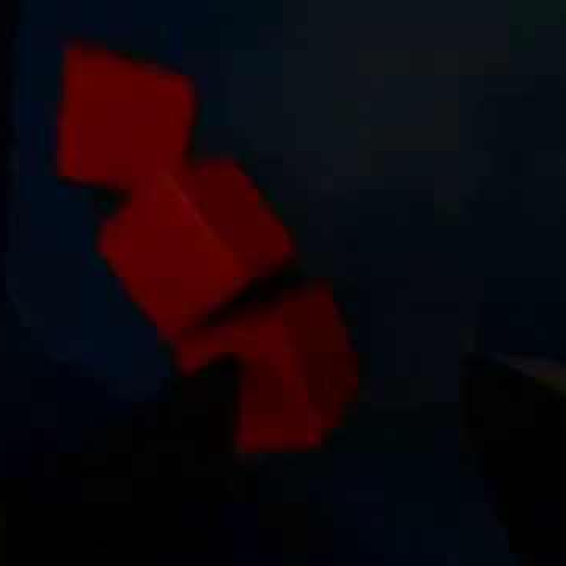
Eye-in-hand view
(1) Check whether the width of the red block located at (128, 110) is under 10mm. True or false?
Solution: false
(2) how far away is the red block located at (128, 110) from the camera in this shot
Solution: 114mm
